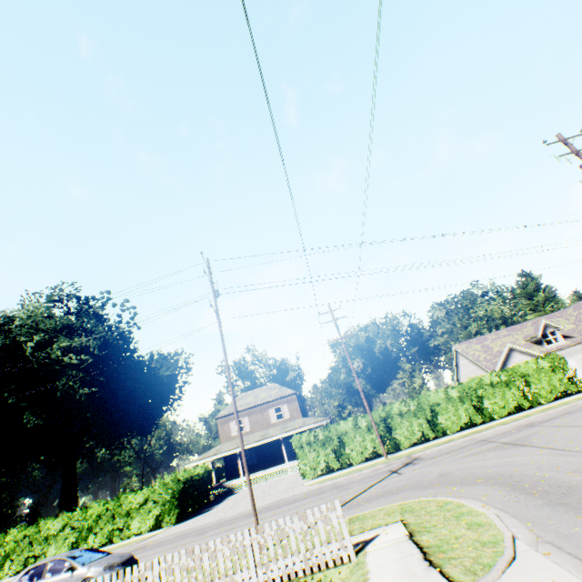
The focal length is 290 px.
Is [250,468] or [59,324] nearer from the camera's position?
[250,468]

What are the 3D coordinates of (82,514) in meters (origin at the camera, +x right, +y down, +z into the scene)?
(-16.01, 17.13, 22.33)

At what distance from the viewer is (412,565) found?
5969 millimetres

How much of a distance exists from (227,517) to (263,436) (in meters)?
15.1

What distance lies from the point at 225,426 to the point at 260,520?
2278 centimetres

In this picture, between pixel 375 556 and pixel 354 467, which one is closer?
pixel 375 556

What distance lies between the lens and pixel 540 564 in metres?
4.91

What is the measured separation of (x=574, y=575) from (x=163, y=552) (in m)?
16.8

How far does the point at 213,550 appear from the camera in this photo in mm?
7594

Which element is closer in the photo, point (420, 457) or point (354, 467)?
point (420, 457)

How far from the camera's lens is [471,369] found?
3638 cm

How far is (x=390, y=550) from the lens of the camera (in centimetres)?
688

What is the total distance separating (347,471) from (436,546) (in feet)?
49.7

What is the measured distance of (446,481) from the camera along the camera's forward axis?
11.0 metres

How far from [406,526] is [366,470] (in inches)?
453

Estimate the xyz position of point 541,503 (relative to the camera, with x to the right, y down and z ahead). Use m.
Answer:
(6.08, 5.16, 7.07)

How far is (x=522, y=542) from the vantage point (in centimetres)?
569

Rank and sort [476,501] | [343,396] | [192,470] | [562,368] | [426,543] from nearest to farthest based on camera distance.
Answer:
[426,543] → [476,501] → [562,368] → [192,470] → [343,396]

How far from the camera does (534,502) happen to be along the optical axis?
724 centimetres

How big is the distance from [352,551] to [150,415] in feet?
179

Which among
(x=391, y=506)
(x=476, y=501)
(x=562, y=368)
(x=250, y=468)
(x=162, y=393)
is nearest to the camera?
(x=476, y=501)

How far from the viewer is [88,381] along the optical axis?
41.6 m

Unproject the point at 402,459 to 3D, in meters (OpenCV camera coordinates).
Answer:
(6.99, 10.59, 18.27)
